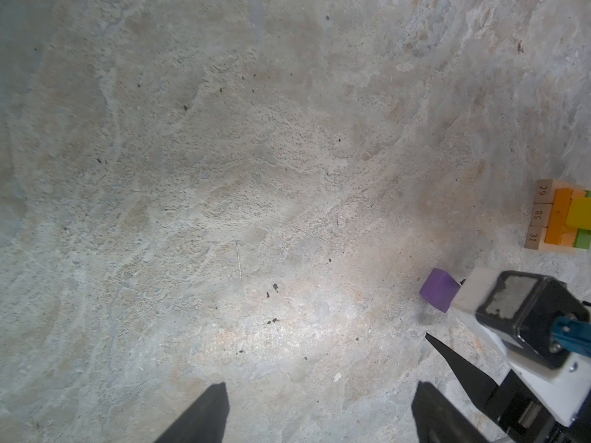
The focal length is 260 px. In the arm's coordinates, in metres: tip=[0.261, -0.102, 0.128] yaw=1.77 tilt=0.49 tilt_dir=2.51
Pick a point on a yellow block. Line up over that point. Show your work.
Yellow block: pixel (586, 208)
Where the gripper would land: (261, 293)
Offset right in the image ≈ 0.322 m
Offset up in the image ≈ 0.060 m
Image right, in the arm's axes = (cos(yaw), sin(yaw)) = (cos(1.77), sin(1.77)) = (-0.198, 0.980)
Image up, in the arm's axes = (-sin(yaw), cos(yaw)) = (-0.980, -0.198)
Move = offset right × image right + offset up × image up = 0.322 × (-0.198, 0.980) + 0.060 × (-0.980, -0.198) = (-0.123, 0.304) m
Goal = tip + move = (0.261, -0.102) + (-0.123, 0.304) = (0.138, 0.202) m
Distance to move = √((-0.123)² + 0.304²) = 0.328 m
Lined up before moving (within 0.02 m)? 0.328 ≥ 0.02, so no
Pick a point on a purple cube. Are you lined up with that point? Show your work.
Purple cube: pixel (440, 288)
Where the gripper would land: (261, 293)
Offset right in the image ≈ 0.167 m
Offset up in the image ≈ -0.011 m
Image right, in the arm's axes = (cos(yaw), sin(yaw)) = (cos(1.77), sin(1.77)) = (-0.198, 0.980)
Image up, in the arm's axes = (-sin(yaw), cos(yaw)) = (-0.980, -0.198)
Move = offset right × image right + offset up × image up = 0.167 × (-0.198, 0.980) + (-0.011) × (-0.980, -0.198) = (-0.022, 0.166) m
Goal = tip + move = (0.261, -0.102) + (-0.022, 0.166) = (0.239, 0.064) m
Distance to move = √((-0.022)² + 0.166²) = 0.167 m
Lined up (within 0.02 m)? 0.167 ≥ 0.02, so no
